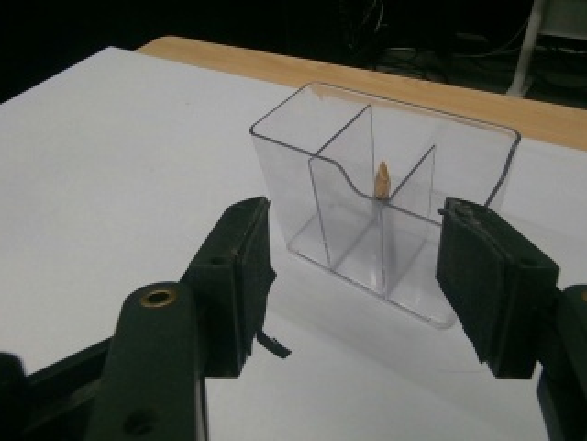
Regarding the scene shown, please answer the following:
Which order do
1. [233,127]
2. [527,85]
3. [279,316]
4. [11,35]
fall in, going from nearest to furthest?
[279,316] < [233,127] < [11,35] < [527,85]

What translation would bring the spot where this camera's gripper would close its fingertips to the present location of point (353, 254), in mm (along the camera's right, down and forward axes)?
(18, 14, 124)

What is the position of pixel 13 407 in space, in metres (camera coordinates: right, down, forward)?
(-0.039, 0.026, 0.059)

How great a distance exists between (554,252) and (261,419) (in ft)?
0.689

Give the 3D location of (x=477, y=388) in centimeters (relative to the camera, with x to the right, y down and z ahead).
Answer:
(9.7, 8.9, 20.2)

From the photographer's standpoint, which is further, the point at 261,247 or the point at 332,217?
the point at 332,217

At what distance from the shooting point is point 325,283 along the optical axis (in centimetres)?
26.7

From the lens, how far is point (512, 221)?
10.71 inches

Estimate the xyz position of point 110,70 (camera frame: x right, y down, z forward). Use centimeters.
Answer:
(-25.1, -20.7, 56.9)

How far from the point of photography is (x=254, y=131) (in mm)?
223

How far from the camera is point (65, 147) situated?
17.67 inches

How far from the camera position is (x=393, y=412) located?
0.669 feet

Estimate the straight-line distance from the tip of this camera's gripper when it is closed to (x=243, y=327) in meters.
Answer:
0.045

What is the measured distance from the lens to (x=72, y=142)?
45.5cm

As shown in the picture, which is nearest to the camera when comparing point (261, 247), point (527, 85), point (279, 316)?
point (261, 247)

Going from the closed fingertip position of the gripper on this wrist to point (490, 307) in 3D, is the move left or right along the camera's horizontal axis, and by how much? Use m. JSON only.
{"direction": "right", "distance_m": 0.021}

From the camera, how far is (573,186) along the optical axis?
284 mm

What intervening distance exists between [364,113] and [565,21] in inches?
60.39

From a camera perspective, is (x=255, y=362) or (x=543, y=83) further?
(x=543, y=83)

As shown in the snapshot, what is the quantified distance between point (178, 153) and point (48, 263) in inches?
5.86

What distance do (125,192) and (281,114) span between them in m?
0.205

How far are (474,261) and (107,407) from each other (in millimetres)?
70

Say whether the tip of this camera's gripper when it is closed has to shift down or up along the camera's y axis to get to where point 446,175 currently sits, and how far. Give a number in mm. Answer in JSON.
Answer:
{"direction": "up", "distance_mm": 32}

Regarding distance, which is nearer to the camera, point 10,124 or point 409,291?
point 409,291

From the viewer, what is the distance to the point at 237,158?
38.1 centimetres

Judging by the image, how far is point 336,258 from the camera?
25.4 centimetres

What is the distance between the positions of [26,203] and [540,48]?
6.813 ft
